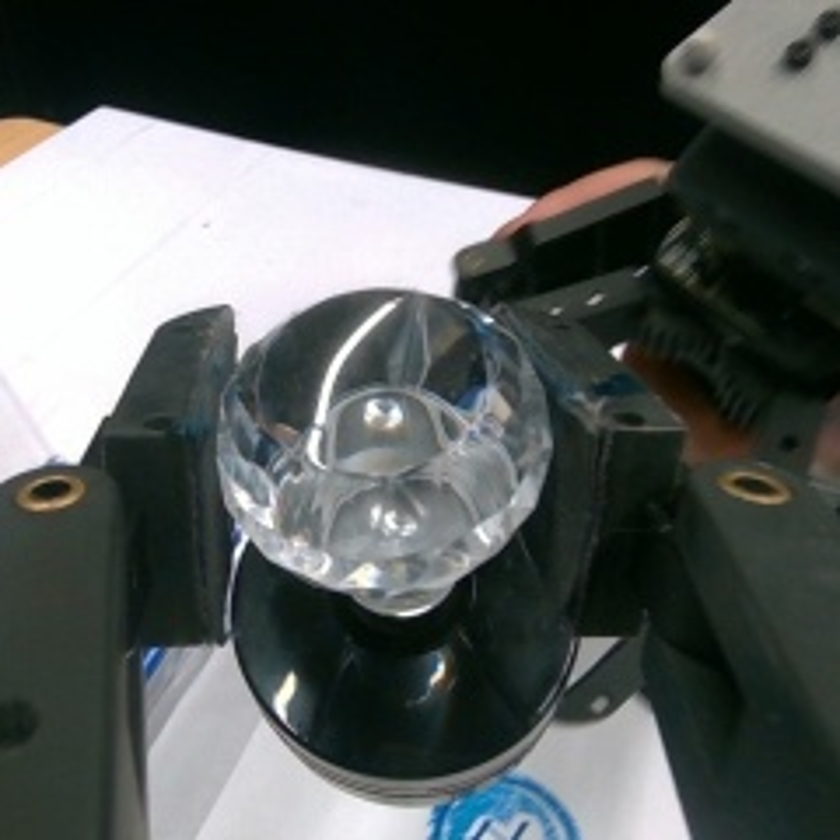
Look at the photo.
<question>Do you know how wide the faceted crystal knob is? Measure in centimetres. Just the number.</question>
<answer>3.9</answer>
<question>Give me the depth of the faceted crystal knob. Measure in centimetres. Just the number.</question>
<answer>9.1</answer>
